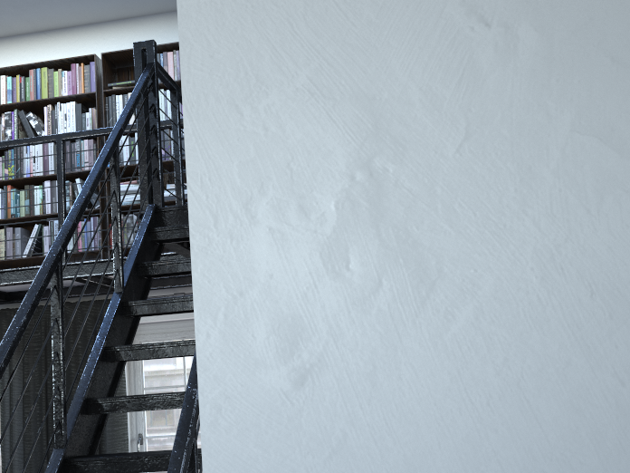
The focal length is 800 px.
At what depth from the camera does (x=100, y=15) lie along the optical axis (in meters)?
5.99

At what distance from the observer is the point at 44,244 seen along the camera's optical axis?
5.58m

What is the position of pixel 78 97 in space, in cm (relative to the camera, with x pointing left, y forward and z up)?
(172, 575, 101)

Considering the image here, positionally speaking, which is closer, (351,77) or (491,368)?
(491,368)

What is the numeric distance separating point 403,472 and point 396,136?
366 millimetres

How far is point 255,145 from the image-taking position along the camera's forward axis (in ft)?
3.05

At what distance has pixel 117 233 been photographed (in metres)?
3.05

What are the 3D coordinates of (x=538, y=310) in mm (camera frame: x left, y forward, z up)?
(-235, 861, -78)

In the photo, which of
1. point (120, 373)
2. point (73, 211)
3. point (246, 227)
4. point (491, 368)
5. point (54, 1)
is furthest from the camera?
point (54, 1)

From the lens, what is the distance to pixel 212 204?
3.03 ft

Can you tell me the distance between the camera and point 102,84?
5.70 meters

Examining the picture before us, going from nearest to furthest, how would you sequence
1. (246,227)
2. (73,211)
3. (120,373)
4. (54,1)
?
(246,227) < (73,211) < (120,373) < (54,1)

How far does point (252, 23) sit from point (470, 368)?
0.47 m

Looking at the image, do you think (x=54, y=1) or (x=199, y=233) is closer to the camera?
(x=199, y=233)

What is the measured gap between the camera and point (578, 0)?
0.91 m

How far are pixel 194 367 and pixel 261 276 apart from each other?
1.10 meters

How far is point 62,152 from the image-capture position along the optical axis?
16.3 feet

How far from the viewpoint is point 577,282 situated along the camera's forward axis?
86cm

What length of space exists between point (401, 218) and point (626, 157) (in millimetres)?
246

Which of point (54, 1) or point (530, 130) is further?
point (54, 1)

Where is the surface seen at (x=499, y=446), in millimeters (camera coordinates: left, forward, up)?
(-191, 844, -218)

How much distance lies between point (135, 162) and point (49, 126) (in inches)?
28.9

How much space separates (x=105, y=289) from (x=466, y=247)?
5108mm
